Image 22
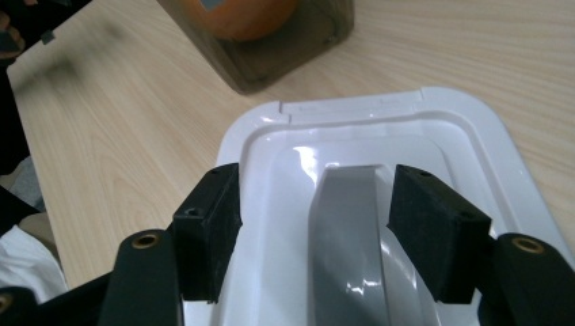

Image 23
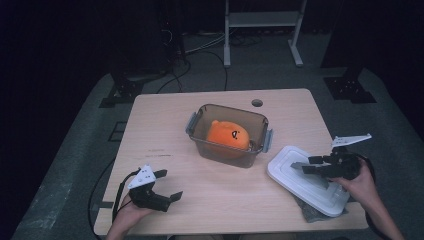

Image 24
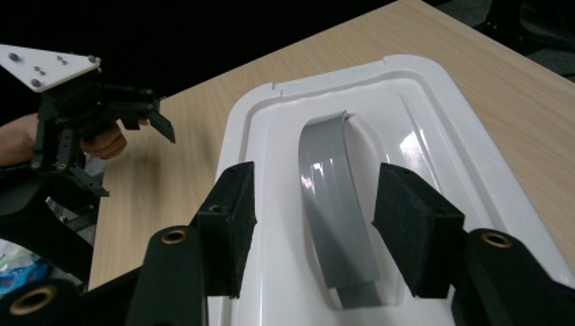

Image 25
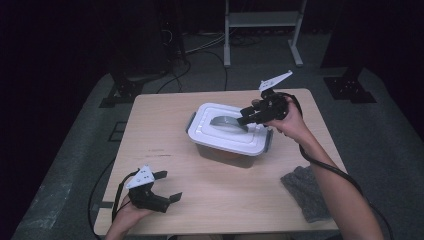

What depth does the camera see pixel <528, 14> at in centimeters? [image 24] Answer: 136.1cm
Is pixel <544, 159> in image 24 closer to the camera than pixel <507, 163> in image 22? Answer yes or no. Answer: no
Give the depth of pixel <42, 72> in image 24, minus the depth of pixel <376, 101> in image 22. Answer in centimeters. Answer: 7.4cm
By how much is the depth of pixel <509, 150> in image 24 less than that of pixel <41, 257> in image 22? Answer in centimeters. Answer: 5.0cm
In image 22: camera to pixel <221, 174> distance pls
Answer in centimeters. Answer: 9.3cm
